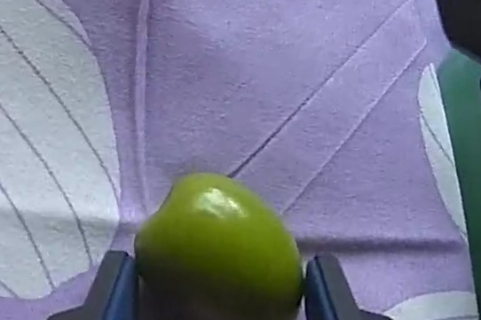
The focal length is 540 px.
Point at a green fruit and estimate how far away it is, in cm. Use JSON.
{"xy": [219, 255], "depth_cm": 11.0}
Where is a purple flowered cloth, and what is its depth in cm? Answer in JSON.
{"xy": [244, 14], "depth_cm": 15.7}
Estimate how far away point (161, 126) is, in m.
0.141
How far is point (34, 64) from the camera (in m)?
0.128
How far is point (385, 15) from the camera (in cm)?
17.6
